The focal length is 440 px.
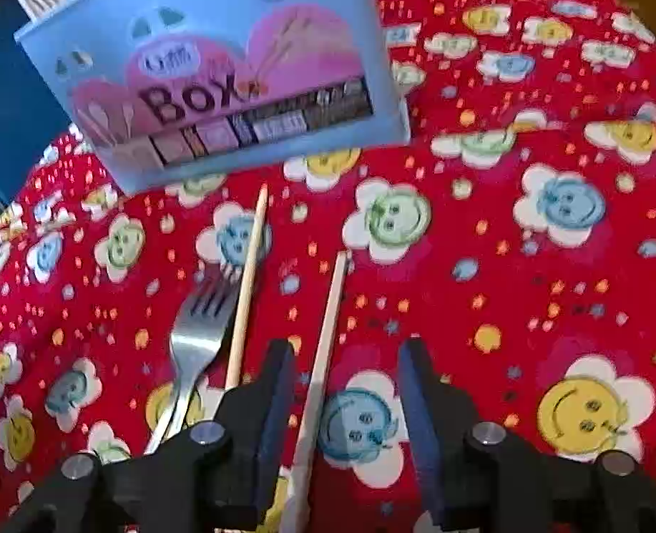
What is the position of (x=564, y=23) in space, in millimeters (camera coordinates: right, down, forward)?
(177, -179, 257)

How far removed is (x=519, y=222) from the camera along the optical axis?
0.164 meters

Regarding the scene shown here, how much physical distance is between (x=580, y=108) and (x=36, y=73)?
0.726 metres

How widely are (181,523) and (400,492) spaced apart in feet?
0.273

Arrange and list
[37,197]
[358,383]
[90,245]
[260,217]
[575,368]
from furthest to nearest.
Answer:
[37,197] → [90,245] → [260,217] → [358,383] → [575,368]

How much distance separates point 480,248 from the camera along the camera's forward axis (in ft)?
0.536

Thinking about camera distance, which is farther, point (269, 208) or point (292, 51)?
point (269, 208)

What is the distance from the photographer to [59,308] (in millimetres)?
227

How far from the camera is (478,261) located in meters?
0.161

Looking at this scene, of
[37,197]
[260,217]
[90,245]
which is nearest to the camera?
[260,217]

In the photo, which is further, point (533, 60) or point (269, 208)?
point (533, 60)

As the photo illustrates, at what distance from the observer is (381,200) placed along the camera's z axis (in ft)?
0.620

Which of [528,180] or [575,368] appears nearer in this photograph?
[575,368]

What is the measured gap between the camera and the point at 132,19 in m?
0.165

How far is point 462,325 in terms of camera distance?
0.149m

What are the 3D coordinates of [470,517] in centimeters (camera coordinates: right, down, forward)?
(2.5, 4.6, 6.7)

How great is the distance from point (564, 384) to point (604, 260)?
2.06 inches

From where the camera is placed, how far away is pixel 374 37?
182mm

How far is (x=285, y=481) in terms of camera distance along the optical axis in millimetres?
135

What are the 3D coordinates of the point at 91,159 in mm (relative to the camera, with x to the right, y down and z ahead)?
(-211, -92, 341)

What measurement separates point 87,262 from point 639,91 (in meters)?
0.343

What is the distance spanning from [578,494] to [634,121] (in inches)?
8.07

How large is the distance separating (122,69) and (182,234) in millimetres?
91
